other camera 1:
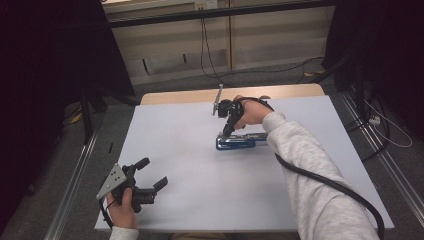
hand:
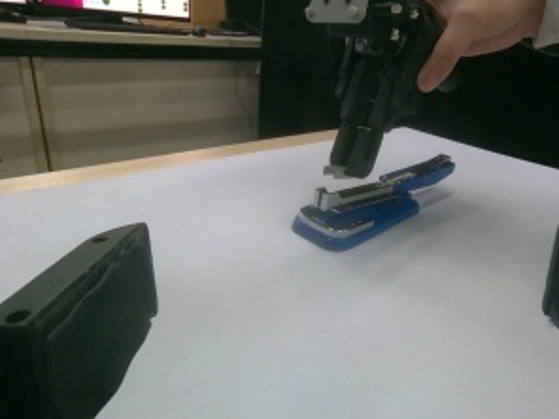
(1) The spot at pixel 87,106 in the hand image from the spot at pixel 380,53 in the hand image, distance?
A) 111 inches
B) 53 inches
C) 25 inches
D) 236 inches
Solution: B) 53 inches
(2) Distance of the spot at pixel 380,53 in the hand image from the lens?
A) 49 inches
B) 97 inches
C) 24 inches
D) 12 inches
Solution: D) 12 inches
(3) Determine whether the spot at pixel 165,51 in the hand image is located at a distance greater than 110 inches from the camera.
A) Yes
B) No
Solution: B) No
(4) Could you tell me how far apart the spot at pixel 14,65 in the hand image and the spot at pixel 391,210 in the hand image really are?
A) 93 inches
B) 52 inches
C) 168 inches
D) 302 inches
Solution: B) 52 inches
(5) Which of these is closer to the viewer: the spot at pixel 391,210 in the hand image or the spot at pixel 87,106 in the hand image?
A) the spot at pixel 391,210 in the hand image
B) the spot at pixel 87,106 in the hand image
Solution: A) the spot at pixel 391,210 in the hand image
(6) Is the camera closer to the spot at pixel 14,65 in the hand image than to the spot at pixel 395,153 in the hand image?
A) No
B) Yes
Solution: A) No
